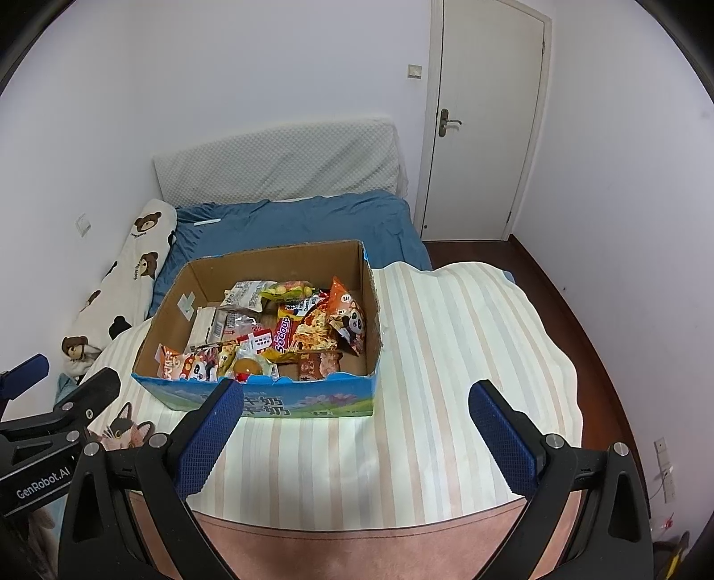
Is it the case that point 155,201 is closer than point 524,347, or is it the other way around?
point 524,347

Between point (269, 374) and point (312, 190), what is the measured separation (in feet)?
5.084

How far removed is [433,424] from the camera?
1.184 ft

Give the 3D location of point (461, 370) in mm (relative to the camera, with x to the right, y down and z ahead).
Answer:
(157, 103, 415)

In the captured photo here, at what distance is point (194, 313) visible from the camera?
19.06 inches

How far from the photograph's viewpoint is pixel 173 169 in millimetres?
1282

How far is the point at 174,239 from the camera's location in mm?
1198

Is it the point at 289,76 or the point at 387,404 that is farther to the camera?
the point at 289,76

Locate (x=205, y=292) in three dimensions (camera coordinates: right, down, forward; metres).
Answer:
(-0.337, -0.031, 0.513)

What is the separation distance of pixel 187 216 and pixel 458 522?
1.841 m

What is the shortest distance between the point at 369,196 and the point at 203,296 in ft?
3.995

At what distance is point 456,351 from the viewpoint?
439mm

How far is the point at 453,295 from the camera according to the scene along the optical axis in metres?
0.521

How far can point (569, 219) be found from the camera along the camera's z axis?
4.613 feet

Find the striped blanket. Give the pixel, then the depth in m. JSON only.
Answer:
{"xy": [469, 339], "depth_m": 0.453}

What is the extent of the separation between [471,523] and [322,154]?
5.988 feet

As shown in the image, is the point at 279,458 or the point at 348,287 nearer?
the point at 279,458

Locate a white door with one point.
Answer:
(482, 110)

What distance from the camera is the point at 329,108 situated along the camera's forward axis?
1.364 m
